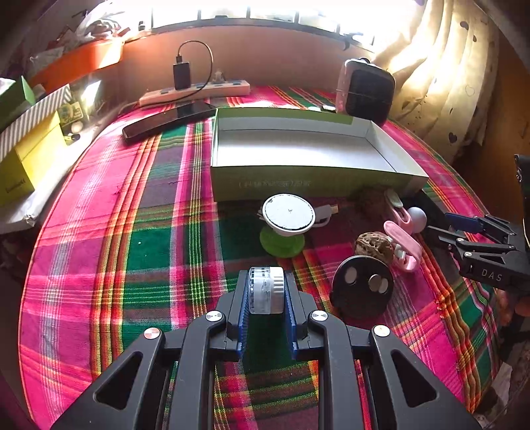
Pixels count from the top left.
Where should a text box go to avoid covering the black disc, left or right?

Left

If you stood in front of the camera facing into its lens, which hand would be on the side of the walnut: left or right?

Left

